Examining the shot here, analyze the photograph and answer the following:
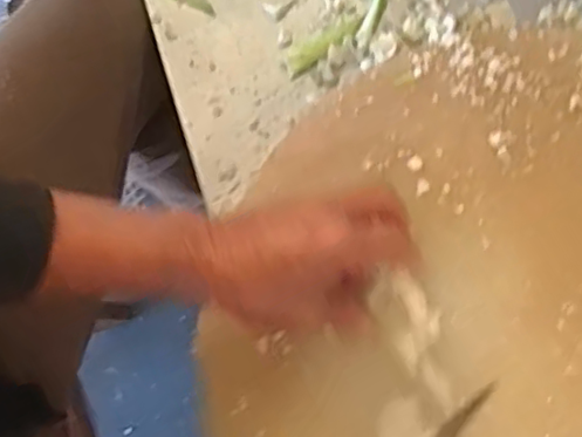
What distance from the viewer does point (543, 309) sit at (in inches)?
17.81

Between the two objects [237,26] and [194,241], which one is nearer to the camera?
[194,241]

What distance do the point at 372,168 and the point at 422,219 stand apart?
0.150 ft

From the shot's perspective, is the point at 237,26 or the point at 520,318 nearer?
the point at 520,318

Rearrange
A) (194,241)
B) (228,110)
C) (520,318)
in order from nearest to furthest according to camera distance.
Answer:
(194,241) < (520,318) < (228,110)

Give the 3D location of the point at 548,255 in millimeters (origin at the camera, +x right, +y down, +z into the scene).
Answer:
(164, 24, 458)

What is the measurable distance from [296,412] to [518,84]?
0.25 metres

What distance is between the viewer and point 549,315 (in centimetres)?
45.1

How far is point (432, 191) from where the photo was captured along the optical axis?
1.540 feet

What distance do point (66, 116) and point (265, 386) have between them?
0.743 ft

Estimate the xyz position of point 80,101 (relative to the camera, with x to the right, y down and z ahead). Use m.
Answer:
(-0.145, -0.081, 0.515)

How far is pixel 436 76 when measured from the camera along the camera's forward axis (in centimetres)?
47.6

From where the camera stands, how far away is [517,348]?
45.0cm

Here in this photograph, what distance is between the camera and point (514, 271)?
0.46m

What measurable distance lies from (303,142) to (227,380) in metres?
0.16

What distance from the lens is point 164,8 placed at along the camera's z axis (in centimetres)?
53.8

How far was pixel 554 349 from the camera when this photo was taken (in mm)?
447

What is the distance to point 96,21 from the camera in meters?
0.53

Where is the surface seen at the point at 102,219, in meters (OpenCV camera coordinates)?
(-0.092, 0.000, 0.368)

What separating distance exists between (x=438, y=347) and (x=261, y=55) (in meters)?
0.24

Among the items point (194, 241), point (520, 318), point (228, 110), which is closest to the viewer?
point (194, 241)

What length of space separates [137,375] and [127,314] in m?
0.09
